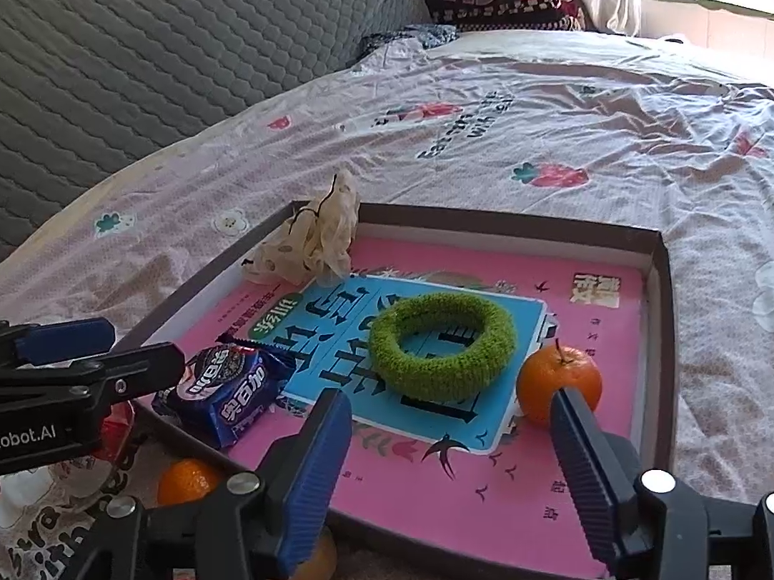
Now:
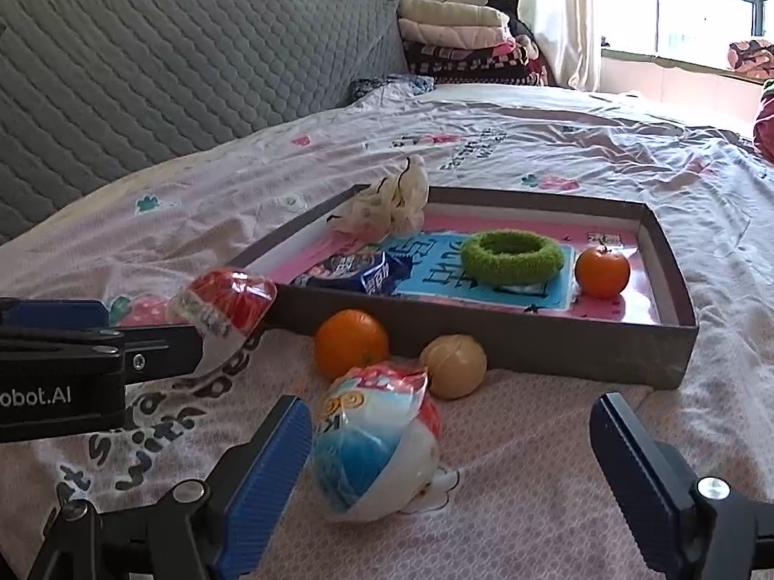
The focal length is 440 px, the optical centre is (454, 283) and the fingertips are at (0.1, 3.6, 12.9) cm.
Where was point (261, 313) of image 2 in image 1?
[121, 440]
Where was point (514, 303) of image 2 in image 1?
[421, 431]
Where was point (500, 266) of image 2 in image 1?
[411, 373]
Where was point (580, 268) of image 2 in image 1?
[523, 382]
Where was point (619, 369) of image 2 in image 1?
out of view
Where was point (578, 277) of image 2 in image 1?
[520, 393]
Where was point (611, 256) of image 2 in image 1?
[571, 370]
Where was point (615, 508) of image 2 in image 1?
out of view
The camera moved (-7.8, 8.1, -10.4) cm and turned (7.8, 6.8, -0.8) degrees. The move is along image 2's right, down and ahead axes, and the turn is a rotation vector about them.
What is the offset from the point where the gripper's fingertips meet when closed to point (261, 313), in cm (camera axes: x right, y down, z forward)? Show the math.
In image 1: (121, 440)
Lens distortion: too large to triangulate
Estimated depth ~ 23.8 cm
Right of the camera ~ -11.2 cm
Down from the camera ~ 1.7 cm
From the fingertips = (right, down, depth) - fingertips = (-11.2, 1.7, 23.8) - (0.1, 3.6, 12.9) = (-11.3, -1.9, 10.9) cm
Between the fingers? no
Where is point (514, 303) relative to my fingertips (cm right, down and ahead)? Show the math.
In image 1: (421, 431)
Lens distortion: small
Corrected for the turn = (421, 431) rotated by (-7.8, -6.8, 0.8) degrees = (361, 504)
Shift in y = 504 - 303 = 201 px
Pixels from centre = 504 - 283 = 221 px
Depth = (focal length * move down - pixels from centre * move ahead) / shift = (440 * 8.1 - 221 * (-10.4)) / 201 = (3564 - (-2298.4)) / 201 = 5862.4 / 201 = 29.2 cm
Right of the camera = (x - centre x) * depth / focal length = (514 - 454) * 29.2 / 440 = 4.0 cm
Down from the camera = (y - centre y) * depth / focal length = (303 - 283) * 29.2 / 440 = 1.3 cm
From the fingertips = (right, down, depth) - fingertips = (4.0, 1.3, 29.2) - (0.1, 3.6, 12.9) = (3.9, -2.3, 16.3) cm
Between the fingers? no
